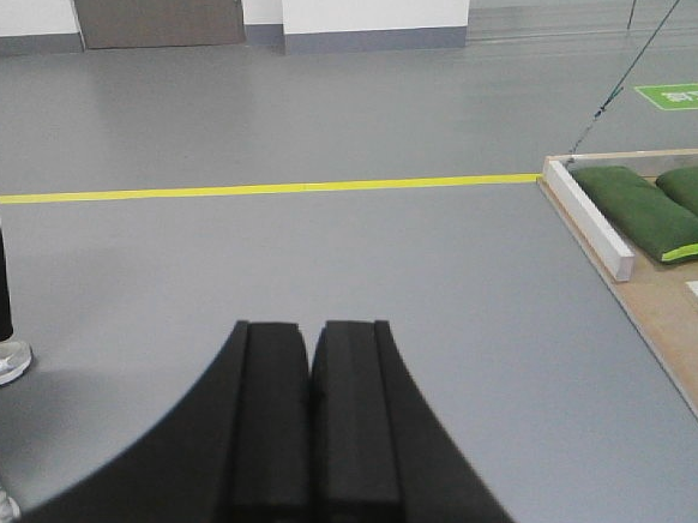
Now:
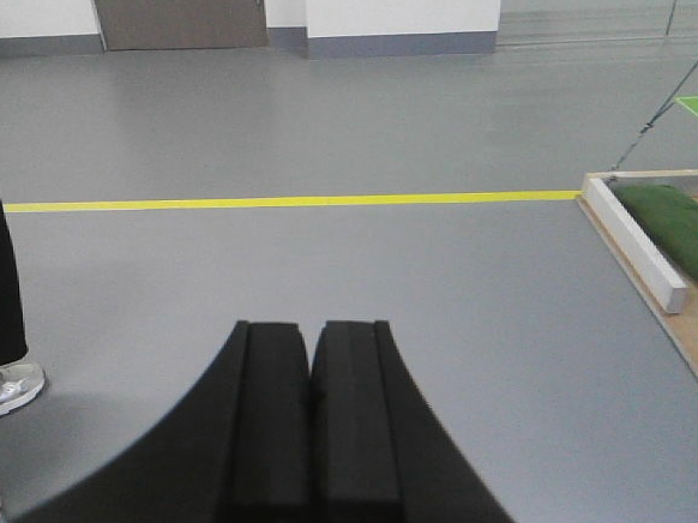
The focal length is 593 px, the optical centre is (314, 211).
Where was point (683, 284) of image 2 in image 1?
[630, 254]
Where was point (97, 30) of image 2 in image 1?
[77, 29]
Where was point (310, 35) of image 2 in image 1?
[286, 31]
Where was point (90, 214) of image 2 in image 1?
[73, 204]
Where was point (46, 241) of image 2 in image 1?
[30, 230]
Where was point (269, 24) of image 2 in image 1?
[246, 21]
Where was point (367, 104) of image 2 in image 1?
[342, 97]
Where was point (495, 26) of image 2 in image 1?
[465, 22]
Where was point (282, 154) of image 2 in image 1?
[259, 145]
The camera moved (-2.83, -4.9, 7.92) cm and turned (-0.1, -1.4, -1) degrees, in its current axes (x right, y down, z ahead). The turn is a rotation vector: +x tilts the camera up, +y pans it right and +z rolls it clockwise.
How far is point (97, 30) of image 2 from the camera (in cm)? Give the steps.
Match in image 1: (77, 29)
Lens distortion: small
With the camera's turn undone = (77, 29) rotated by (0.1, 1.4, 1) degrees = (97, 26)
Shift in y = 26 - 30 = -4 px, too small to triangulate
Depth ~ 326.8 cm
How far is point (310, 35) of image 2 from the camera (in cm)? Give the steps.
Match in image 1: (286, 31)
Lens distortion: small
With the camera's turn undone = (286, 31) rotated by (0.1, 1.4, 1) degrees = (304, 30)
Shift in x = 304 - 310 = -6 px, too small to triangulate
Depth ~ 298.5 cm
